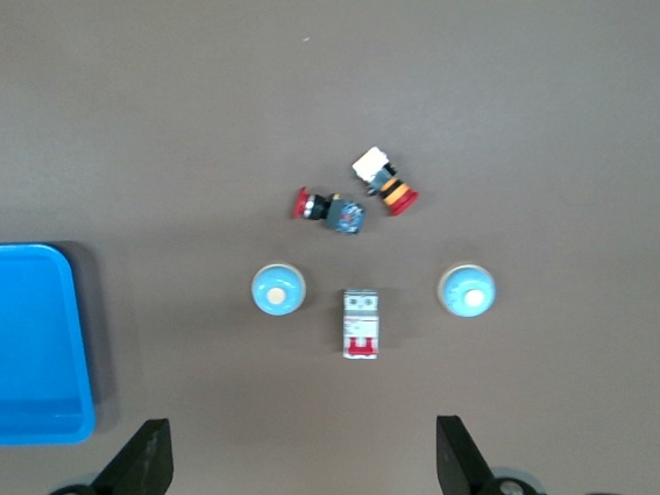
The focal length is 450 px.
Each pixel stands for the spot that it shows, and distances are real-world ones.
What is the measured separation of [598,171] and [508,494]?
516 mm

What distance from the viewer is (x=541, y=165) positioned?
1.699ft

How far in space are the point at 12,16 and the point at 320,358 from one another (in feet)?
1.755

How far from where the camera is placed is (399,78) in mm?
509

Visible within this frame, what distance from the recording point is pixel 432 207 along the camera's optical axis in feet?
1.749

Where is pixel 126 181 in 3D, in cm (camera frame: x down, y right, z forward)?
(-8.0, -24.5, 54.4)

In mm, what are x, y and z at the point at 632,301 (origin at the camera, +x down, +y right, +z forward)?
(65, 369, 539)

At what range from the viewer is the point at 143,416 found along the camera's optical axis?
0.597m

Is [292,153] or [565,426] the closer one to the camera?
[292,153]

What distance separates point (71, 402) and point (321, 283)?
1.227 ft

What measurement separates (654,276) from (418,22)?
40.8 centimetres

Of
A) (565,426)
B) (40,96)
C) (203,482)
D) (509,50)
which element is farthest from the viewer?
(203,482)

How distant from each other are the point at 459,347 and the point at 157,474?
0.479 m

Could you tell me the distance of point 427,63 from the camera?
0.504 meters

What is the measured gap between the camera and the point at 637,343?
548 millimetres

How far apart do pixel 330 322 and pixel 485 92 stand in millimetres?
324

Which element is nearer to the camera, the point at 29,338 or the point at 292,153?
the point at 292,153

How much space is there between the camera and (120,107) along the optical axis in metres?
0.529

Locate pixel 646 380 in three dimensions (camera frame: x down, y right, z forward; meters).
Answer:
(0.168, 0.400, 0.555)

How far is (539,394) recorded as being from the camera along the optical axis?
1.856 feet

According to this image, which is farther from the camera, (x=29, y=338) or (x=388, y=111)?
(x=29, y=338)

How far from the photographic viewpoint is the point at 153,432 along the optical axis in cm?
13.5

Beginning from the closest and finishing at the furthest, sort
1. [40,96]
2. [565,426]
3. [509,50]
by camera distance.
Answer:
[509,50], [40,96], [565,426]
